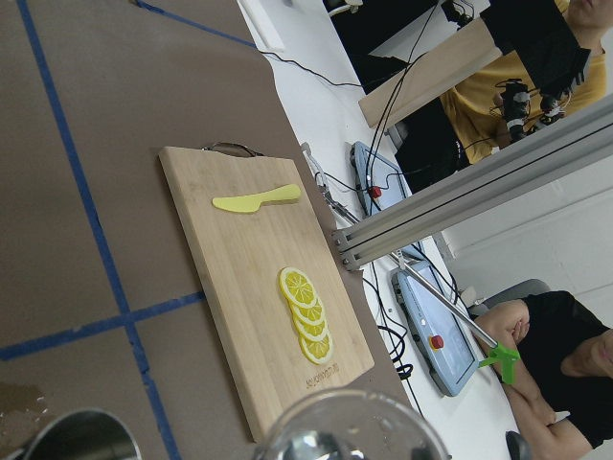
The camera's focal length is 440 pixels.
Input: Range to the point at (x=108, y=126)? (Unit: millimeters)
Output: ~469 mm
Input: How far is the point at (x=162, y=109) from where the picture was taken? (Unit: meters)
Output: ~0.540 m
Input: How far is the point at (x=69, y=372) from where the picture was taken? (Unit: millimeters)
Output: ~342 mm
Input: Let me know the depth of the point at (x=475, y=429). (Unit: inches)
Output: ~40.7 in
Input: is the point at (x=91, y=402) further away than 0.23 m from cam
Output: Yes
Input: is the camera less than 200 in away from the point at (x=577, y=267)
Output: Yes
